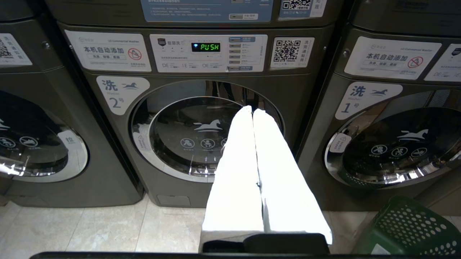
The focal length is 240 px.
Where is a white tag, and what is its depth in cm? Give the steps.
Location: (386, 58)
Edge pixels: (350, 55), (429, 61)
Apparent size = √((429 - 350)² + (61 - 55)²) = 79 px
Actual size ≈ 19.2 cm
Distance = focal length × actual size / apparent size = 240 × 19.2 / 79 = 58.3 cm
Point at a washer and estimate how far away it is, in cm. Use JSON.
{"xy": [63, 169], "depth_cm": 95.2}
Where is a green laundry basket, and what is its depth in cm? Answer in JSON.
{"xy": [407, 230], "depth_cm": 107.5}
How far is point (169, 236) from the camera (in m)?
1.17
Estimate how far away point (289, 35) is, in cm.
56.5
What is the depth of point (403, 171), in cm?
92.2
